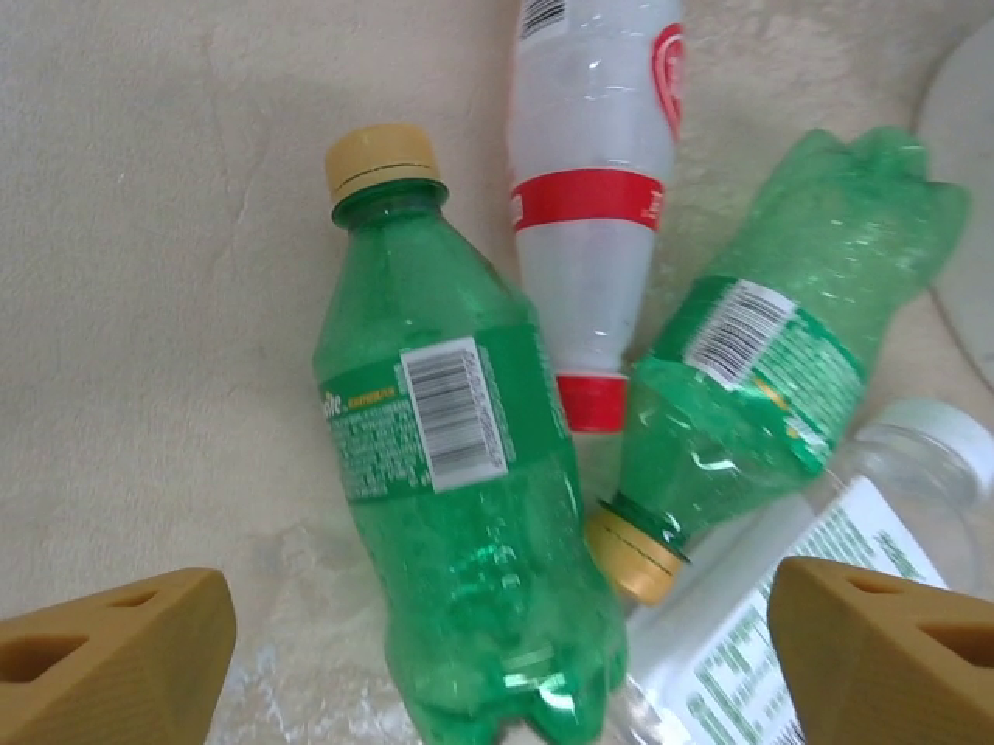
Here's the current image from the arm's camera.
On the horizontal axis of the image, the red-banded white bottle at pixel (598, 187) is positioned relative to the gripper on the right.
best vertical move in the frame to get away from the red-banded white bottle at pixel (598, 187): down
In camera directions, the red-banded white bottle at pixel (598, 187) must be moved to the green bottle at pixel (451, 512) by 40 mm left, 84 mm down and 39 mm back.
